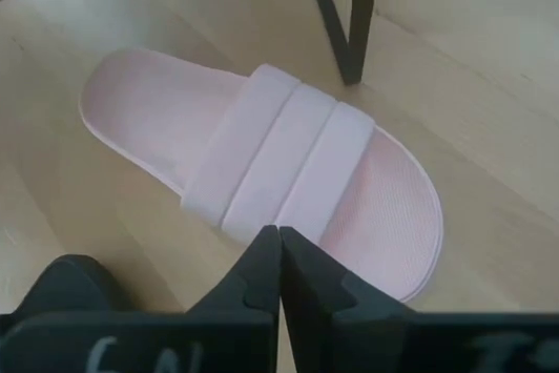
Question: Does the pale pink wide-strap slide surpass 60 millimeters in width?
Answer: Yes.

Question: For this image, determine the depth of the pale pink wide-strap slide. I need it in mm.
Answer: 170 millimeters.

